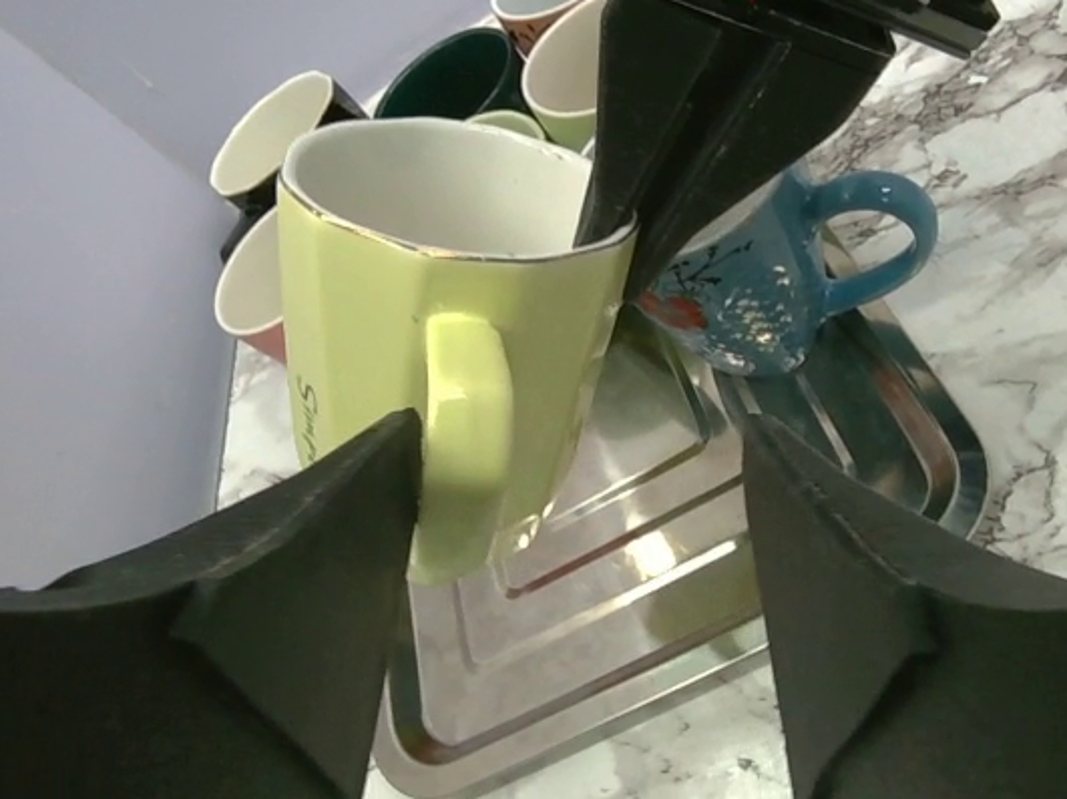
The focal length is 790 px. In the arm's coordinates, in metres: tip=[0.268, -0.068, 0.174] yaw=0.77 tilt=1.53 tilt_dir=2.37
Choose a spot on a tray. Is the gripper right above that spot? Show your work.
Tray: pixel (527, 659)
Going straight down, the gripper lands at: (811, 648)
Offset right in the picture ≈ -0.113 m
Offset up in the picture ≈ 0.009 m
Picture right, in the arm's axes = (cos(yaw), sin(yaw)) = (cos(0.77), sin(0.77)) = (0.718, 0.696)
Picture up, in the arm's axes = (-sin(yaw), cos(yaw)) = (-0.696, 0.718)
Move = offset right × picture right + offset up × picture up = -0.113 × (0.718, 0.696) + 0.009 × (-0.696, 0.718) = (-0.087, -0.072) m
Target = tip + move = (0.268, -0.068) + (-0.087, -0.072) = (0.181, -0.140) m
Distance to move = √((-0.087)² + (-0.072)²) = 0.113 m
Lined up (within 0.02 m)? 0.113 ≥ 0.02, so no
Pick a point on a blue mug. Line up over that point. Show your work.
Blue mug: pixel (746, 294)
Going straight down, the gripper lands at: (811, 648)
Offset right in the picture ≈ 0.013 m, after correcting for the viewing angle (in raw pixels, the point is left of the landing spot)
Offset up in the picture ≈ 0.095 m
Picture right, in the arm's axes = (cos(yaw), sin(yaw)) = (cos(0.77), sin(0.77)) = (0.718, 0.696)
Picture up, in the arm's axes = (-sin(yaw), cos(yaw)) = (-0.696, 0.718)
Move = offset right × picture right + offset up × picture up = 0.013 × (0.718, 0.696) + 0.095 × (-0.696, 0.718) = (-0.057, 0.077) m
Target = tip + move = (0.268, -0.068) + (-0.057, 0.077) = (0.211, 0.009) m
Distance to move = √((-0.057)² + 0.077²) = 0.096 m
Lined up before the move (within 0.02 m)? 0.096 ≥ 0.02, so no
